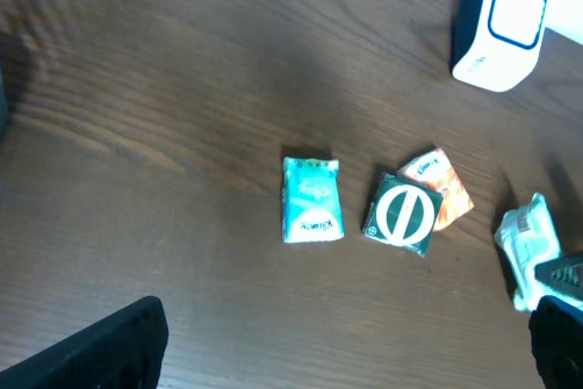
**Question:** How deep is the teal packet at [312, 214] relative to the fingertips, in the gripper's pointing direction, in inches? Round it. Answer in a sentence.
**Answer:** The remaining forward travel before the fingers are even with the teal packet at [312, 214] is 8 in.

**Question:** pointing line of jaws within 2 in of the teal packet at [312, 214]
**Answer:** no

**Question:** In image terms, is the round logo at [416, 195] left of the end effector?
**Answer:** no

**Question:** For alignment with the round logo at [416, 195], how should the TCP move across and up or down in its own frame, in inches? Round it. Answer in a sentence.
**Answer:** The alignment correction needed for the round logo at [416, 195] in gripper coordinates is 3 in right and 4 in down.

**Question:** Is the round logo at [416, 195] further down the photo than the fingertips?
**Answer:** No.

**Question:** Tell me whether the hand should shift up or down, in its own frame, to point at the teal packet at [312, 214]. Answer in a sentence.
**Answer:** In the tool frame, the vertical direction toward the teal packet at [312, 214] is down.

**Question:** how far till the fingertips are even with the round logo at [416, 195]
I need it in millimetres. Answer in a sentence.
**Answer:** For the fingertips to be even with the round logo at [416, 195], the arm must advance 248 mm.

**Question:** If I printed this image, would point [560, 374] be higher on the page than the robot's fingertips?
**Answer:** No.

